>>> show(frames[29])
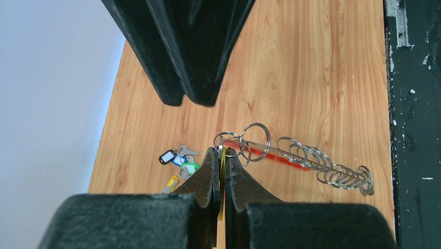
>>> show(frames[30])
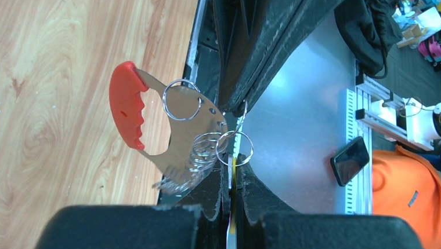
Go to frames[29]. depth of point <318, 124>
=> 33.2 cm
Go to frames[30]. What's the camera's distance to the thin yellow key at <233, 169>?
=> 11.6 cm
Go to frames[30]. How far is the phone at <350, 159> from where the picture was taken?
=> 63.0 cm
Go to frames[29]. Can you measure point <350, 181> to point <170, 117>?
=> 38.4 cm
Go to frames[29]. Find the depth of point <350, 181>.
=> 28.8 cm
